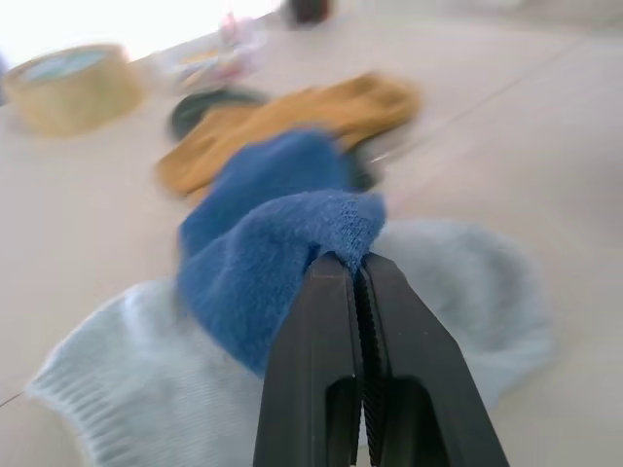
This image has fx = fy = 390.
Which lies at a shorter distance from the camera: the royal blue sock at (277, 244) or the spot at pixel (432, 235)? Use a full sentence.
In this photo, of the royal blue sock at (277, 244) and the spot at pixel (432, 235), the one closer to the camera is the royal blue sock at (277, 244).
Measured from the camera, is the spot at pixel (64, 415) farther than the spot at pixel (394, 160)?
No
What's the distance between the spot at pixel (418, 304) and the royal blue sock at (277, 244) in centimetres? Use a full sentence.
A string stretched from the spot at pixel (418, 304) to the royal blue sock at (277, 244) would measure 5.1 centimetres.
what depth is the spot at pixel (103, 309) at
Answer in centimetres. Use a full sentence.
Relative to the camera, the spot at pixel (103, 309) sits at a depth of 13.4 centimetres.
Please compute the straight-line distance between the spot at pixel (432, 235) and the spot at pixel (64, 415). Answer in centimetres. Use a full sentence.
Between the spot at pixel (432, 235) and the spot at pixel (64, 415), the distance is 13.0 centimetres.
How far is the spot at pixel (128, 428) from where the picture was taken in centimetres? Use a full sentence.
The distance from the camera to the spot at pixel (128, 428) is 11.7 centimetres.
What depth does the camera see the spot at pixel (312, 177) at in centimetres? Use a full sentence.
The distance from the camera to the spot at pixel (312, 177) is 19.2 centimetres.
